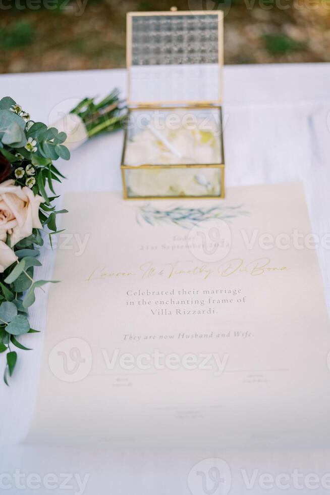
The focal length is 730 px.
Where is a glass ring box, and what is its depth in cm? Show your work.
Position in the image: (174, 106)
Opposite edges: (172, 196), (175, 11)
Apparent size = √((175 − 172)² + (196 − 11)²) = 185 px
Actual size ≈ 21.8 cm
Distance from the camera = focal length × actual size / apparent size = 730 × 21.8 / 185 = 86.0 cm
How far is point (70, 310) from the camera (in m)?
0.736
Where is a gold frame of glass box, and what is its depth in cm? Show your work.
Position in the image: (172, 107)
Opposite edges: (170, 11), (175, 198)
Apparent size = √((175 − 170)² + (198 − 11)²) = 187 px
Actual size ≈ 21.9 cm
Distance from the camera = focal length × actual size / apparent size = 730 × 21.9 / 187 = 85.5 cm
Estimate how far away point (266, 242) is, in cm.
77.7
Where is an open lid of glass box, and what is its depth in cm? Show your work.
Position in the image: (175, 58)
Opposite edges: (128, 82), (222, 33)
Apparent size = √((222 − 128)² + (82 − 33)²) = 106 px
Actual size ≈ 12.6 cm
Distance from the camera = focal length × actual size / apparent size = 730 × 12.6 / 106 = 86.8 cm
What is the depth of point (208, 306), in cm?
73.2
